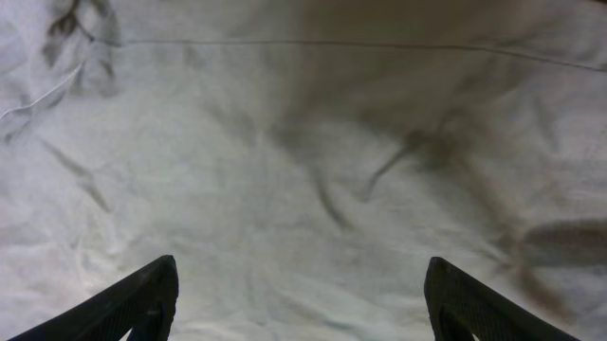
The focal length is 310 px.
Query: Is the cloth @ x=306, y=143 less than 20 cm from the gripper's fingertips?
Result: yep
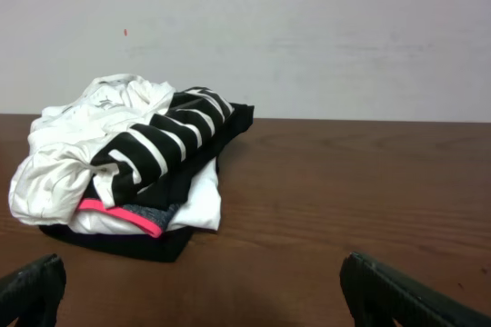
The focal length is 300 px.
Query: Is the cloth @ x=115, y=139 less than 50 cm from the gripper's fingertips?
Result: yep
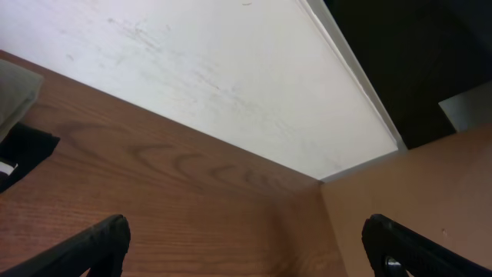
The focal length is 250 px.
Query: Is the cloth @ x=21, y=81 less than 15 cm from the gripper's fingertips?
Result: nope
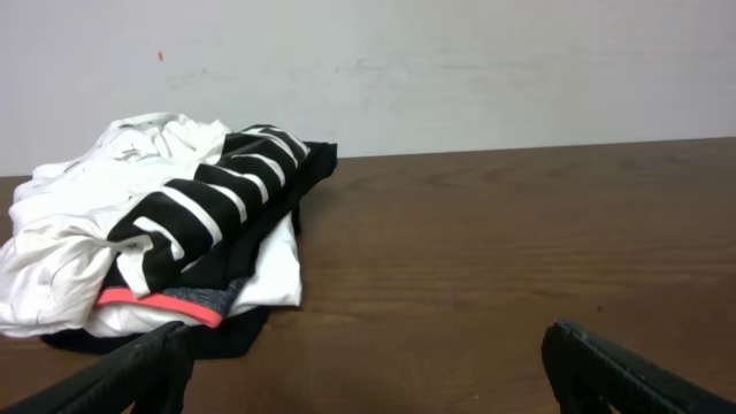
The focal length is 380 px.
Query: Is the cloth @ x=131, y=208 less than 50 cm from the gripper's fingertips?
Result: yep
